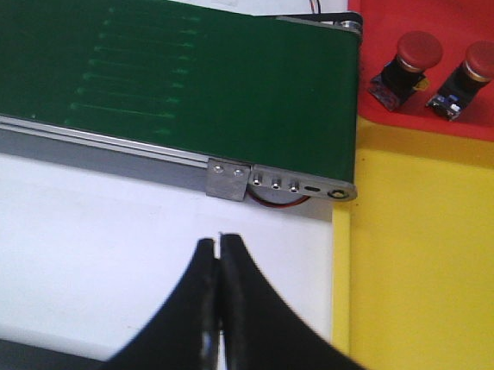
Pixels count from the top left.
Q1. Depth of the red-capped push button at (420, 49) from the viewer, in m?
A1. It's roughly 0.364m from the lens.

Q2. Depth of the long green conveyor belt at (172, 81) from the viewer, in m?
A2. It's roughly 0.348m from the lens.

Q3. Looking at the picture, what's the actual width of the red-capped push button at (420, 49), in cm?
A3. Maybe 3.7cm.

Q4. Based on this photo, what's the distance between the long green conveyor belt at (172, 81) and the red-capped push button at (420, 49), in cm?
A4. Approximately 21.2cm.

